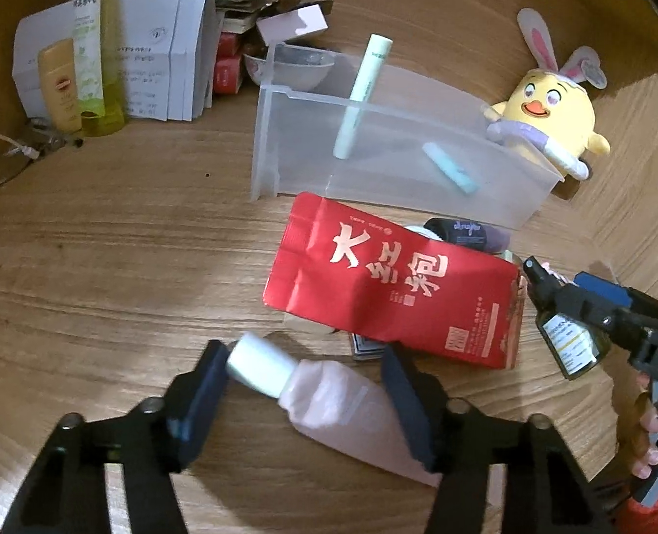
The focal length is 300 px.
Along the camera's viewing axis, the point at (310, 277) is 5.0 in out.
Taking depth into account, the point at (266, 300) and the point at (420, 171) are 5.5 in apart.
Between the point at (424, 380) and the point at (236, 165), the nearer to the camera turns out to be the point at (424, 380).
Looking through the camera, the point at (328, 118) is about 6.0 in away.
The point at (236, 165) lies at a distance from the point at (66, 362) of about 7.0 in.
